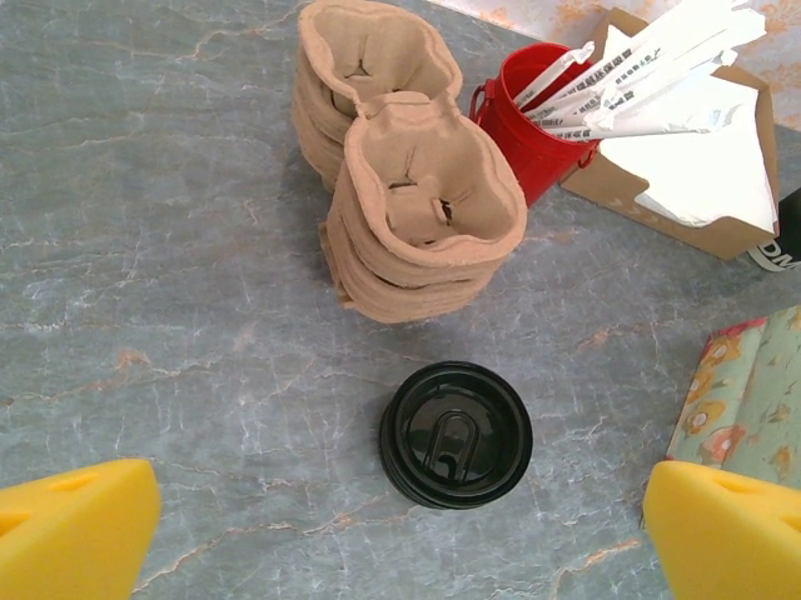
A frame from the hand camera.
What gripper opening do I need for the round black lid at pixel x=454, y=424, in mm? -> 93 mm
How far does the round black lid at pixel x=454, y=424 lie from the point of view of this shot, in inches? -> 12 in
